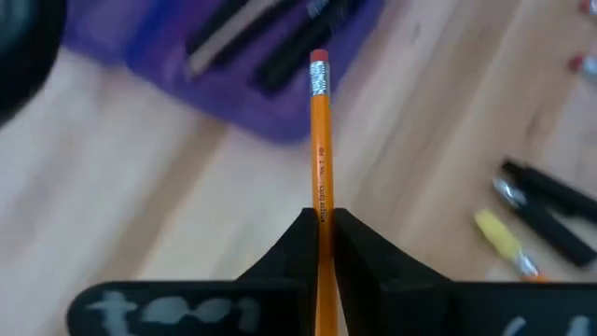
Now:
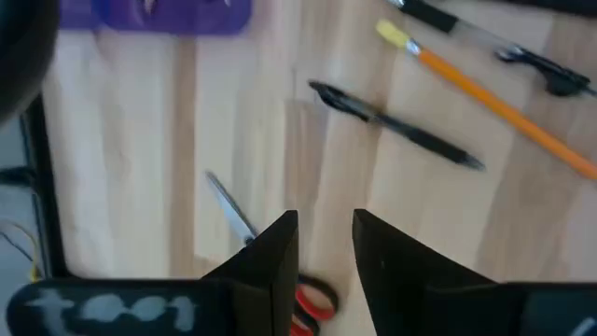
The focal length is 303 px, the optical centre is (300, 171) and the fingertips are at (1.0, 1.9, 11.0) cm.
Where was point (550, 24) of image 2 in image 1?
out of view
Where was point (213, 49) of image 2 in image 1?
[246, 147]
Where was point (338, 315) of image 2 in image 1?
out of view
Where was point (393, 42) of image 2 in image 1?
[495, 243]
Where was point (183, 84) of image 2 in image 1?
[178, 176]
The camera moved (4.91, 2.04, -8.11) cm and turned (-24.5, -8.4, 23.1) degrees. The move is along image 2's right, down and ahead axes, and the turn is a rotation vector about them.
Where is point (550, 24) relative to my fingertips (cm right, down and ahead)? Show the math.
Match in image 1: out of view, so can't triangulate
Estimated depth ≈ 18.0 cm
Right of the camera ≈ 15.1 cm
Down from the camera ≈ -8.8 cm
Offset = (right, down, depth) − fingertips = (15.1, -8.8, 18.0) − (1.0, 1.9, 11.0) = (14.1, -10.7, 7.0) cm
Between the fingers? no
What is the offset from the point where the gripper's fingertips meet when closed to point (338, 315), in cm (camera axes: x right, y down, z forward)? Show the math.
Match in image 1: out of view, so can't triangulate
Estimated depth ≈ 28.5 cm
Right of the camera ≈ 3.5 cm
Down from the camera ≈ 13.7 cm
Offset = (right, down, depth) − fingertips = (3.5, 13.7, 28.5) − (1.0, 1.9, 11.0) = (2.5, 11.8, 17.5) cm
Between the fingers? no
